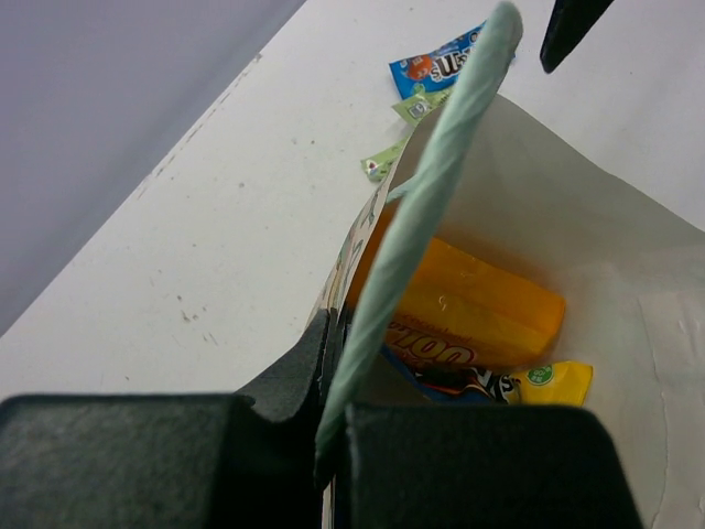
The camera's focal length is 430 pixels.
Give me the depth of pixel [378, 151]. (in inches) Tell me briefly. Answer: The distance between the lens and pixel [378, 151] is 20.4 in.
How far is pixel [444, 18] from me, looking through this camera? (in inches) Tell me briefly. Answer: Measured from the camera, pixel [444, 18] is 22.6 in away.
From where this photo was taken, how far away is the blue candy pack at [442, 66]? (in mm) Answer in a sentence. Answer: Relative to the camera, the blue candy pack at [442, 66] sits at a depth of 516 mm.
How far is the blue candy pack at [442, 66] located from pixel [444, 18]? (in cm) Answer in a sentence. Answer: The distance from the blue candy pack at [442, 66] to pixel [444, 18] is 11.3 cm.
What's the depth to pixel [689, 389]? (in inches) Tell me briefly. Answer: In camera coordinates, pixel [689, 389] has a depth of 8.4 in.
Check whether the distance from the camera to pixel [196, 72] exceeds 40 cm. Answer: Yes.
